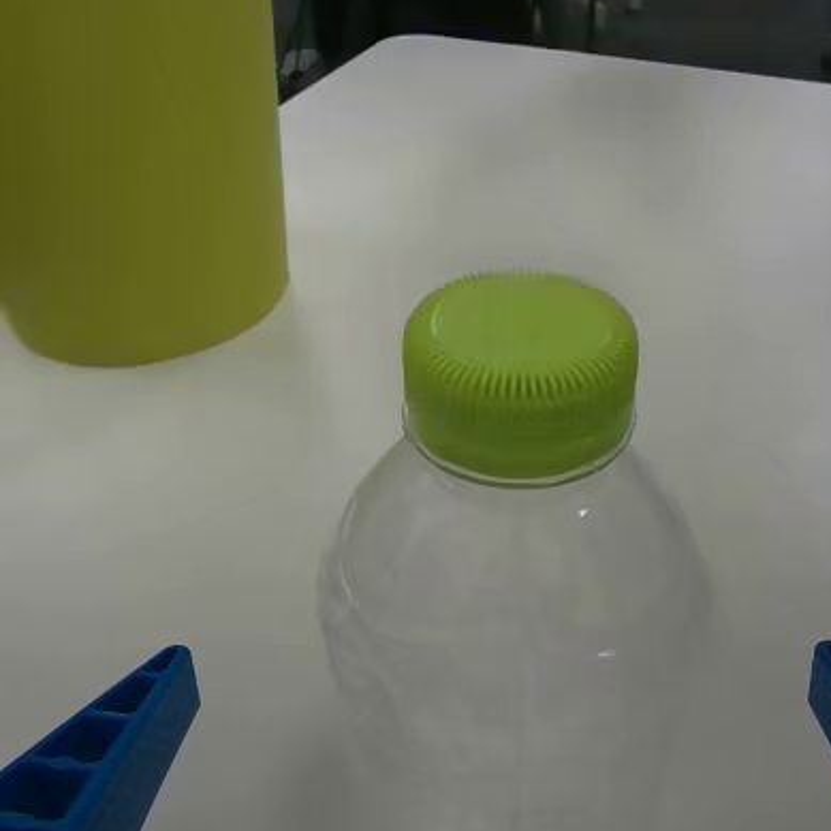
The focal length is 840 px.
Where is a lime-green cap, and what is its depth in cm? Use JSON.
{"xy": [490, 374], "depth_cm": 10.1}
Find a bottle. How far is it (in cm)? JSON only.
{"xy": [511, 631], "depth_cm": 11.6}
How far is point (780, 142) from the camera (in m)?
0.69
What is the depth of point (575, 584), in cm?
11.4
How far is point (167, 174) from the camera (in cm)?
38.2
